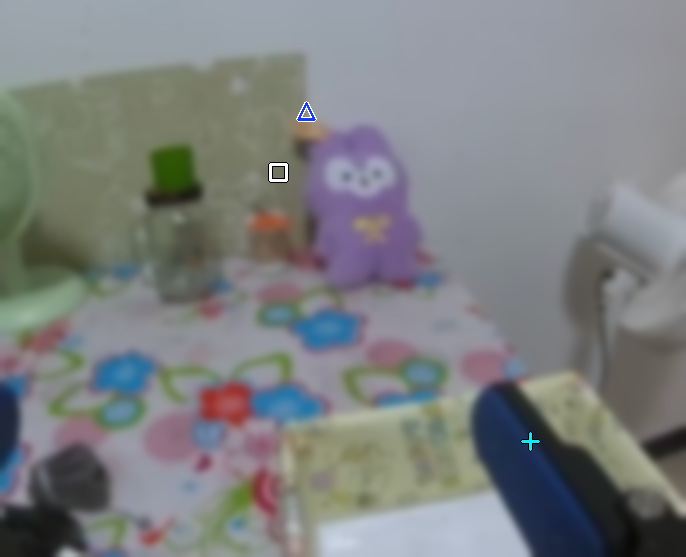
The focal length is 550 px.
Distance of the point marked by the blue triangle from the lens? Roughly 745 millimetres.
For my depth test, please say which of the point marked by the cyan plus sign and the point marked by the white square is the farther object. The point marked by the white square.
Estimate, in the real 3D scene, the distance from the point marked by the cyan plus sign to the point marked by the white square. Roughly 712 millimetres.
